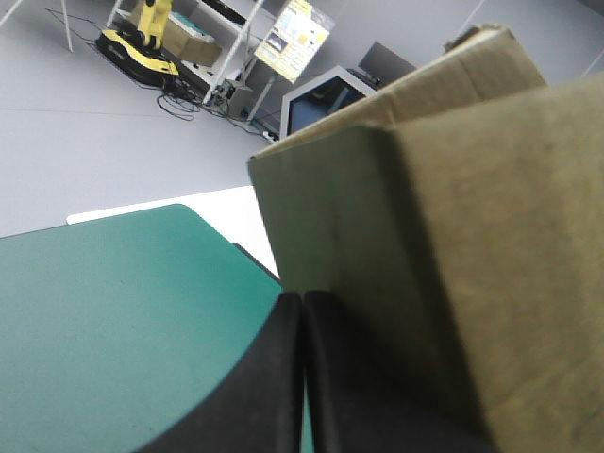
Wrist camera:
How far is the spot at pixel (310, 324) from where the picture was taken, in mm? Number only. 98
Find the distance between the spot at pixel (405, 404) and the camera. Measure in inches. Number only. 2.7
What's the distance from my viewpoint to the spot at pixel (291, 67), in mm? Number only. 2560
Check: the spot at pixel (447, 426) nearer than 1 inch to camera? No
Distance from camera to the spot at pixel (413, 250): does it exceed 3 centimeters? Yes
